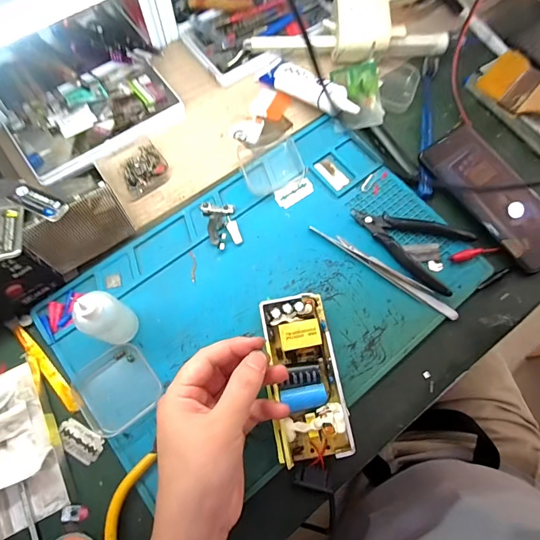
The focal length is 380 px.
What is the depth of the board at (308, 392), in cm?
32.0
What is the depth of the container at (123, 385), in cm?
32.9
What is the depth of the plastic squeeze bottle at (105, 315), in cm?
31.2
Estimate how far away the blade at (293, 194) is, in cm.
40.5
